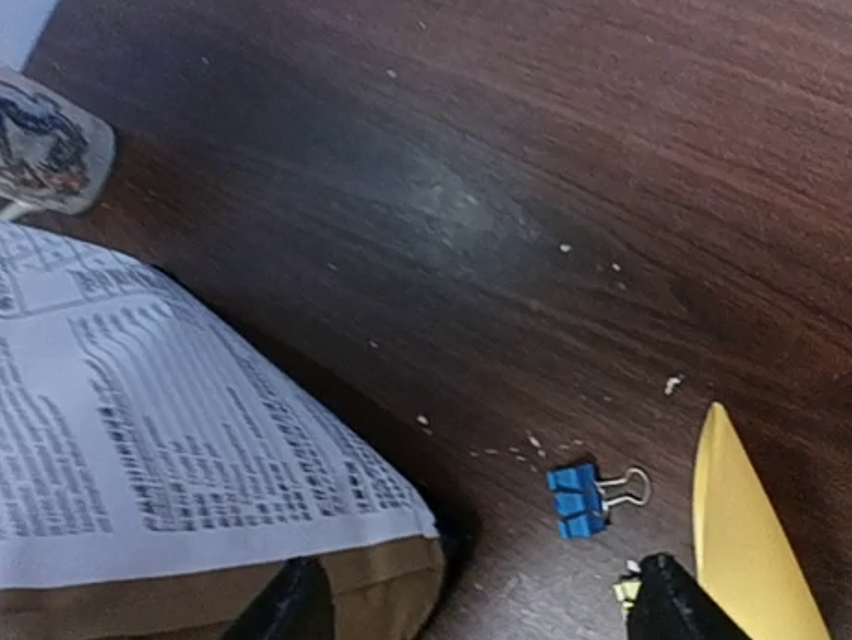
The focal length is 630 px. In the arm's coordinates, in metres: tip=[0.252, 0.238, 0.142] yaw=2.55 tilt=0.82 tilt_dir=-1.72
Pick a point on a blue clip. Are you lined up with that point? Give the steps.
Blue clip: pixel (581, 505)
Going straight down, the gripper lands at: (636, 505)
Offset right in the picture: about -0.019 m
Offset up in the picture: about 0.000 m
Picture right, in the arm's axes = (cos(yaw), sin(yaw)) = (cos(2.55), sin(2.55)) = (-0.830, 0.558)
Picture up, in the arm's axes = (-sin(yaw), cos(yaw)) = (-0.558, -0.830)
Move = offset right * picture right + offset up * picture up = -0.019 * (-0.830, 0.558) + 0.000 * (-0.558, -0.830) = (0.016, -0.011) m
New position = tip + move = (0.252, 0.238) + (0.016, -0.011) = (0.268, 0.227) m
Length of the move = sqrt(0.016^2 + (-0.011)^2) = 0.019 m
Lined up (within 0.02 m)? 0.019 < 0.02, so yes
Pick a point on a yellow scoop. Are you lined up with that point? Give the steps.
Yellow scoop: pixel (749, 572)
Going straight down, the gripper lands at: (636, 505)
Offset right in the picture: about 0.041 m
Offset up in the picture: about -0.015 m
Picture right, in the arm's axes = (cos(yaw), sin(yaw)) = (cos(2.55), sin(2.55)) = (-0.830, 0.558)
Picture up, in the arm's axes = (-sin(yaw), cos(yaw)) = (-0.558, -0.830)
Move = offset right * picture right + offset up * picture up = 0.041 * (-0.830, 0.558) + (-0.015) * (-0.558, -0.830) = (-0.026, 0.035) m
New position = tip + move = (0.252, 0.238) + (-0.026, 0.035) = (0.226, 0.273) m
Length of the move = sqrt((-0.026)^2 + 0.035^2) = 0.044 m
Lined up (within 0.02 m)? 0.044 >= 0.02, so no
